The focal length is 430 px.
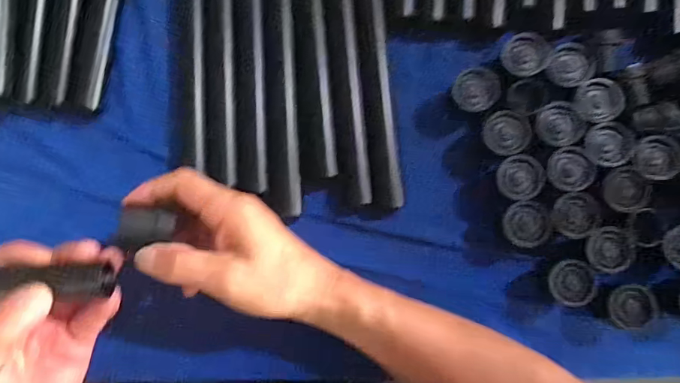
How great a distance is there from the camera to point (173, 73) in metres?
0.37

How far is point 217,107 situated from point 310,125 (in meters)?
0.08

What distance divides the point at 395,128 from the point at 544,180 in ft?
0.40

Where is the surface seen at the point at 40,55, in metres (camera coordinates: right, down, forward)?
(-0.250, -0.114, 0.361)

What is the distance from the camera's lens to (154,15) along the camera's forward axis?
373mm

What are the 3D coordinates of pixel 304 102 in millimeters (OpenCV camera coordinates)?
(-29, -73, 356)

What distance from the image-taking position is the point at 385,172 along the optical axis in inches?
13.80

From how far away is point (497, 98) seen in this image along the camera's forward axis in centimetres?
33.7

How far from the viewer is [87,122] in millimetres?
365

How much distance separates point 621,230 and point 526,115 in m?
0.11

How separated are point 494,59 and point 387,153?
11.2 centimetres

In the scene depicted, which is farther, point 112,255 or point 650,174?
point 650,174

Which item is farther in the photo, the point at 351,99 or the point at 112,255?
the point at 351,99

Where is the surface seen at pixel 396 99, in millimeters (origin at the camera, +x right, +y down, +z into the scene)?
(46, -75, 354)

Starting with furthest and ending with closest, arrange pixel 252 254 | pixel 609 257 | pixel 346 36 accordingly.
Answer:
1. pixel 346 36
2. pixel 609 257
3. pixel 252 254

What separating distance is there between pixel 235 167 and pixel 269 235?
3.57 inches

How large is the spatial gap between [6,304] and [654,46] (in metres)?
0.47

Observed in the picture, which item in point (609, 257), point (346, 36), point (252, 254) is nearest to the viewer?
point (252, 254)

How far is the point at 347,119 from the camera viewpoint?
1.161 feet

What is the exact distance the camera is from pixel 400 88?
1.162ft

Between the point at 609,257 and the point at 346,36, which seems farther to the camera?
the point at 346,36

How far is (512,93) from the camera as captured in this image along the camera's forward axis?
1.109 feet

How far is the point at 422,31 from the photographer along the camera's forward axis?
360mm
